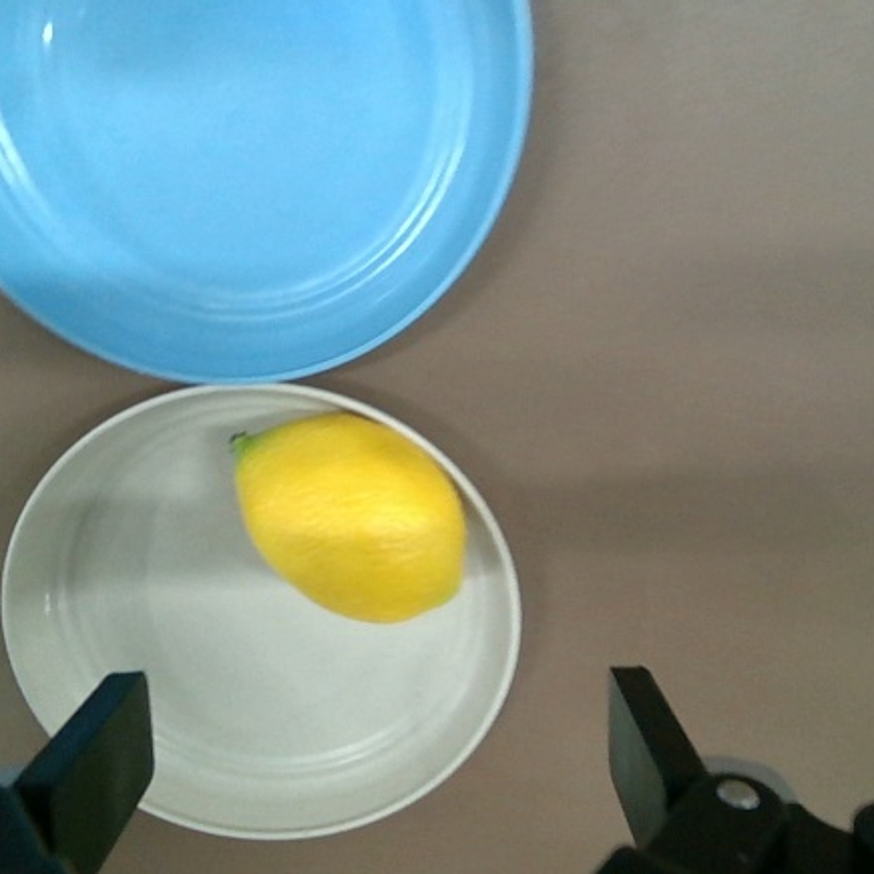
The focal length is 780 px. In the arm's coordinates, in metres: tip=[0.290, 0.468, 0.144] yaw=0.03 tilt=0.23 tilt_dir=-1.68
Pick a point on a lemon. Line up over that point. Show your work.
Lemon: pixel (352, 517)
Going straight down, the gripper lands at: (406, 471)
Gap right in the picture ≈ -0.017 m
Gap up in the picture ≈ -0.009 m
Picture right, in the arm's axes = (cos(yaw), sin(yaw)) = (cos(0.03), sin(0.03)) = (1.000, 0.030)
Picture up, in the arm's axes = (-sin(yaw), cos(yaw)) = (-0.030, 1.000)
Move = gap right * picture right + gap up * picture up = -0.017 * (1.000, 0.030) + (-0.009) * (-0.030, 1.000) = (-0.017, -0.010) m
Target = tip + move = (0.290, 0.468) + (-0.017, -0.010) = (0.273, 0.458) m
Length of the move = sqrt((-0.017)^2 + (-0.010)^2) = 0.01972 m
Lined up before the move (within 0.02 m)? 0.01972 < 0.02, so yes
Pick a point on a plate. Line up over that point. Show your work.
Plate: pixel (258, 704)
Going straight down, the gripper lands at: (406, 471)
Gap right in the picture ≈ -0.069 m
Gap up in the picture ≈ -0.125 m
Picture right, in the arm's axes = (cos(yaw), sin(yaw)) = (cos(0.03), sin(0.03)) = (1.000, 0.030)
Picture up, in the arm's axes = (-sin(yaw), cos(yaw)) = (-0.030, 1.000)
Move = gap right * picture right + gap up * picture up = -0.069 * (1.000, 0.030) + (-0.125) * (-0.030, 1.000) = (-0.065, -0.127) m
Target = tip + move = (0.290, 0.468) + (-0.065, -0.127) = (0.225, 0.341) m
Length of the move = sqrt((-0.065)^2 + (-0.127)^2) = 0.143 m
Lined up before the move (within 0.02 m)? 0.143 >= 0.02, so no
